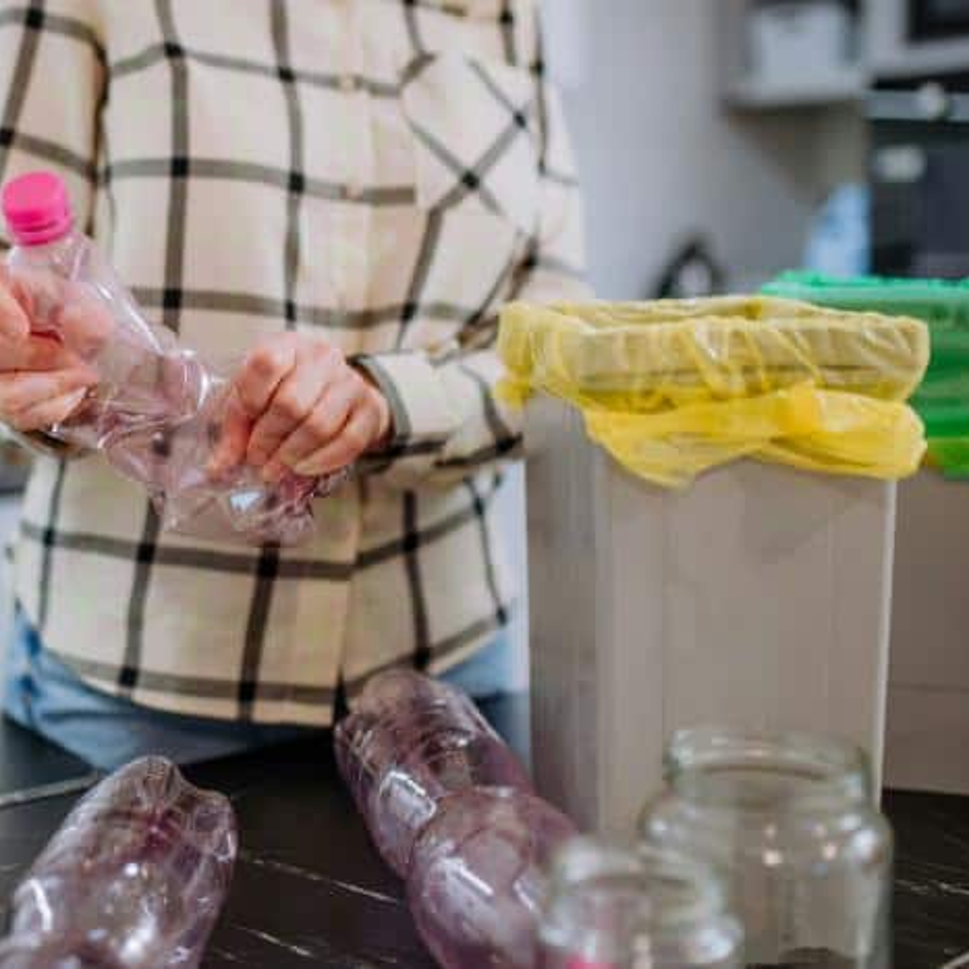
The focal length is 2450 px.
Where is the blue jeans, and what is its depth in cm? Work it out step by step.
Pixel: (158, 729)
Edge pixels: (9, 712), (507, 687)
Size in pixels = √((507 − 9)² + (712 − 687)²) = 499 px
Real size ≈ 37.5 cm
Depth = focal length × real size ÷ size in pixels = 2450 × 37.5 ÷ 499 = 184.1 cm
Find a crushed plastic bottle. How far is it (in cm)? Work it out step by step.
Pixel: (144, 384)
Edge pixels: (3, 194), (264, 542)
Size in pixels = √((264 − 3)² + (542 − 194)²) = 435 px
Real size ≈ 28.7 cm
Depth = focal length × real size ÷ size in pixels = 2450 × 28.7 ÷ 435 = 161.6 cm
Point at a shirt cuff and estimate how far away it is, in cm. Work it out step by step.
Pixel: (411, 401)
Edge pixels: (384, 353), (438, 449)
Size in pixels = √((438 − 384)² + (449 − 353)²) = 110 px
Real size ≈ 7.8 cm
Depth = focal length × real size ÷ size in pixels = 2450 × 7.8 ÷ 110 = 173.7 cm
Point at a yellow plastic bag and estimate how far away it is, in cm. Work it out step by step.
Pixel: (727, 384)
Edge pixels: (503, 360), (918, 418)
Size in pixels = √((918 − 503)² + (418 − 360)²) = 419 px
Real size ≈ 23.8 cm
Depth = focal length × real size ÷ size in pixels = 2450 × 23.8 ÷ 419 = 139.2 cm
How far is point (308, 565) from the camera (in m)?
1.83
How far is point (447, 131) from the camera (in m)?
1.87
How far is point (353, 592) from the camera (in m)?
1.87
